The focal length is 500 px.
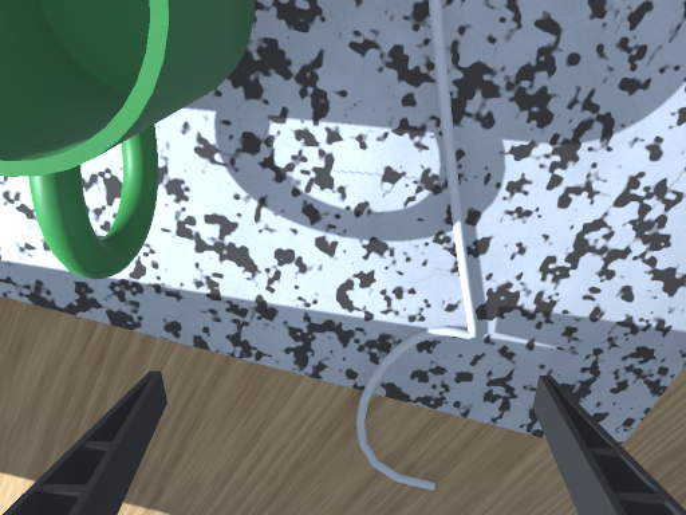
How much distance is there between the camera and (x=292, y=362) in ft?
0.683

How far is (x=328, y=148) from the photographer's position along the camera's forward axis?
168mm

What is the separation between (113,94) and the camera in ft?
0.498

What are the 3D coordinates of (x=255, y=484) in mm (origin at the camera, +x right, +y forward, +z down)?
(-42, 241, 110)

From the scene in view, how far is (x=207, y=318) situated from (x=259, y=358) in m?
0.028

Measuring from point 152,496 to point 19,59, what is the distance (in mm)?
206

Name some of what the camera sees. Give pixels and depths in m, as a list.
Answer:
- mug [85, 86]: 0.146 m

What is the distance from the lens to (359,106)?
0.531 feet

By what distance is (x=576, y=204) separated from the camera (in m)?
0.175

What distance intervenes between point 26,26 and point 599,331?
220mm

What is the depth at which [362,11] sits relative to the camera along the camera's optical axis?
0.491ft

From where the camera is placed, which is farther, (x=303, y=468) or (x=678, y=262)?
(x=303, y=468)

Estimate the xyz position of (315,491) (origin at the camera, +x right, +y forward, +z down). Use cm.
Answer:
(-1.3, 24.3, 11.4)

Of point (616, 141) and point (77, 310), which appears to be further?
point (77, 310)

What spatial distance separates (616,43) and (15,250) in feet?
0.717

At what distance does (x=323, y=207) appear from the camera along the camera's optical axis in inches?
6.99

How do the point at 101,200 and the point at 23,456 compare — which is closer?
the point at 101,200

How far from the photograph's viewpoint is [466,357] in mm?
205
